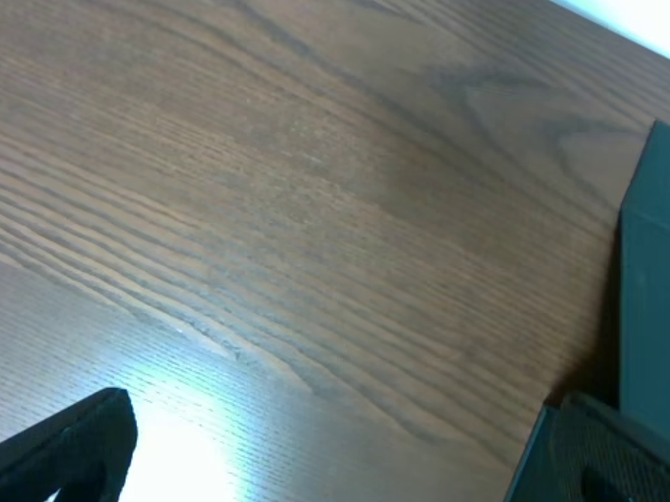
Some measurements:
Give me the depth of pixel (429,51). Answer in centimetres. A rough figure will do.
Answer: 35 centimetres
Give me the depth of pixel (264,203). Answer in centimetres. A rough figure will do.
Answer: 33 centimetres
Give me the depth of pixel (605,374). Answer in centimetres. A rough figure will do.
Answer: 34 centimetres
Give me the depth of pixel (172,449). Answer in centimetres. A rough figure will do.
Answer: 32 centimetres
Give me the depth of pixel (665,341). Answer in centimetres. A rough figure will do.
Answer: 30 centimetres
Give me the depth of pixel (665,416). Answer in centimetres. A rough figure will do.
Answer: 27 centimetres
